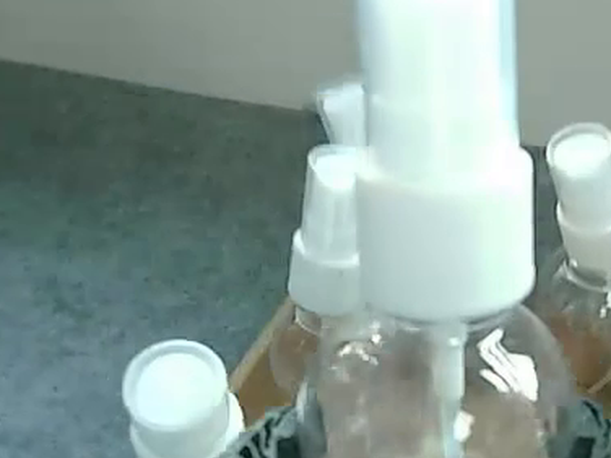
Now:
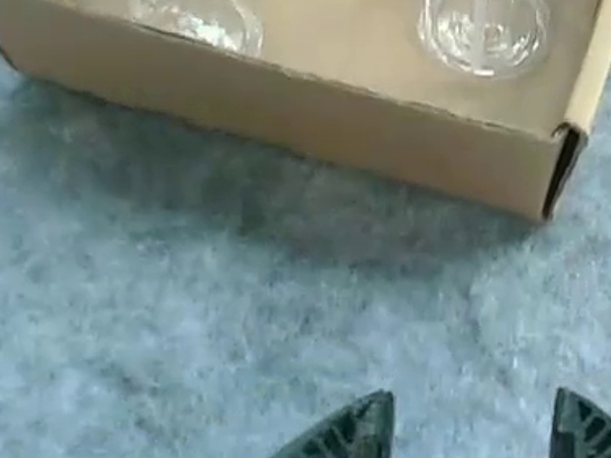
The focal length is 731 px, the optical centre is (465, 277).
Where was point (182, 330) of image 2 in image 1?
out of view
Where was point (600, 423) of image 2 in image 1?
on the gripper
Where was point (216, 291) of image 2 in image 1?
out of view
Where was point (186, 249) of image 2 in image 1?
out of view
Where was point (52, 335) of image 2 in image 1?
out of view
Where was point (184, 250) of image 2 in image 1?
out of view
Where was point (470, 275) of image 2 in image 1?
out of view
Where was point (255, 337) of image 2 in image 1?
out of view
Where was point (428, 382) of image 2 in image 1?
out of view
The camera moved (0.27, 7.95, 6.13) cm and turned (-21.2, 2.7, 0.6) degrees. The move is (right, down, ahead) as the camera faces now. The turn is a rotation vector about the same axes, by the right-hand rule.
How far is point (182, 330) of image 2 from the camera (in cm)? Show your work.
Same point in image 1: out of view, so can't triangulate
Depth ≈ 17.0 cm
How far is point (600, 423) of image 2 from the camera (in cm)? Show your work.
Same point in image 1: it moves with the camera, so can't triangulate
Depth ≈ 11.7 cm
